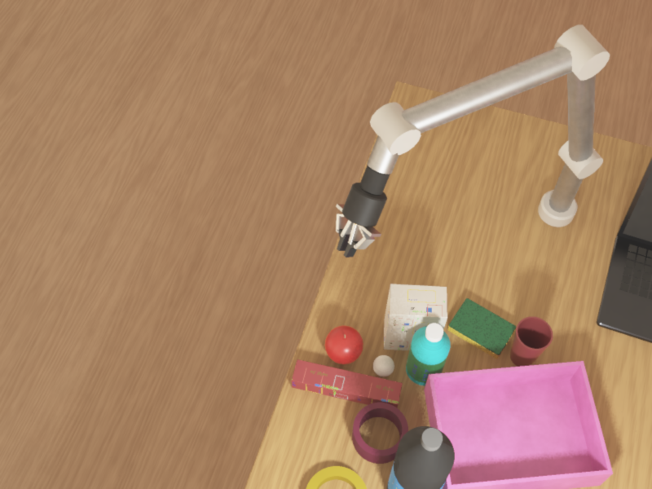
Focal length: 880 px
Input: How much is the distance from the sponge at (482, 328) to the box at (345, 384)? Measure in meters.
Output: 0.29 m
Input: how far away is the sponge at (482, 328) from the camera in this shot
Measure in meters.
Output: 1.69 m
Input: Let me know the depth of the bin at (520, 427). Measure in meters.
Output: 1.61 m
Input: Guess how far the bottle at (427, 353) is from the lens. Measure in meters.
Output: 1.54 m
